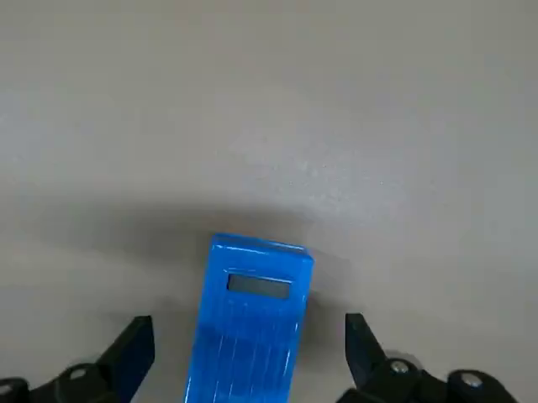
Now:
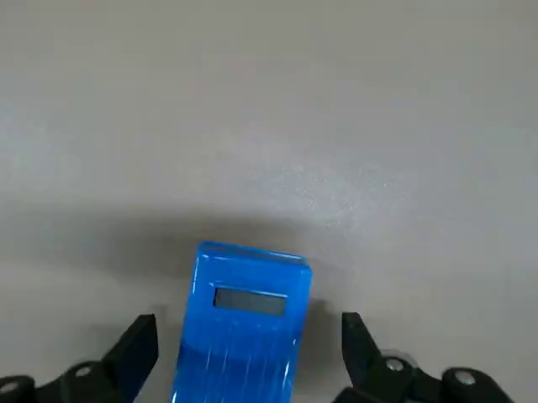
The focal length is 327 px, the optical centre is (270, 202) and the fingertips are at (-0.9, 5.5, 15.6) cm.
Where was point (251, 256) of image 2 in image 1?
[260, 246]
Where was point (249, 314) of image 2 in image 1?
[258, 298]
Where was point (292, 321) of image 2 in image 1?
[295, 305]
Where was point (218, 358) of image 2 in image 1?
[230, 338]
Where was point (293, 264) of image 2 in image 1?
[297, 254]
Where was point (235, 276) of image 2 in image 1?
[246, 264]
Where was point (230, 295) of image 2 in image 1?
[242, 281]
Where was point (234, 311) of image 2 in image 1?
[244, 295]
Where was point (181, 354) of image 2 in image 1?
[198, 335]
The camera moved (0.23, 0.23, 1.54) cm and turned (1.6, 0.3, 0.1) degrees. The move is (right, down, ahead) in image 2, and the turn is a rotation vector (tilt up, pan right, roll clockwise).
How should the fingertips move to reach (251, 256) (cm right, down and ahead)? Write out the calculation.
Same point in image 1: (260, 246)
Lens distortion: small
Corrected for the turn = (260, 246) rotated by (-1.6, -0.3, -0.1) degrees = (258, 255)
Shift in x = 258 − 251 = 7 px, too small to triangulate
Depth ≈ 14.5 cm
Right of the camera = (x − centre x) × depth ÷ focal length = (251 − 270) × 14.5 ÷ 327 = -0.8 cm
Down from the camera = (y − centre y) × depth ÷ focal length = (256 − 202) × 14.5 ÷ 327 = 2.4 cm
From the fingertips = (right, down, depth) − fingertips = (-0.8, 2.4, 14.5) − (-0.9, 5.5, 15.6) = (0.1, -3.1, -1.1) cm
Between the fingers? no
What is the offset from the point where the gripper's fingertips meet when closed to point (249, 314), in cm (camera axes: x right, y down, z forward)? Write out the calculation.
Same point in image 1: (258, 298)
Lens distortion: small
Corrected for the turn = (258, 298) rotated by (-1.6, -0.3, -0.1) degrees = (256, 308)
Shift in x = 256 − 249 = 7 px, too small to triangulate
Depth ≈ 13.8 cm
Right of the camera = (x − centre x) × depth ÷ focal length = (249 − 270) × 13.8 ÷ 327 = -0.9 cm
Down from the camera = (y − centre y) × depth ÷ focal length = (314 − 202) × 13.8 ÷ 327 = 4.7 cm
From the fingertips = (right, down, depth) − fingertips = (-0.9, 4.7, 13.8) − (-0.9, 5.5, 15.6) = (0.0, -0.8, -1.8) cm
Between the fingers? yes
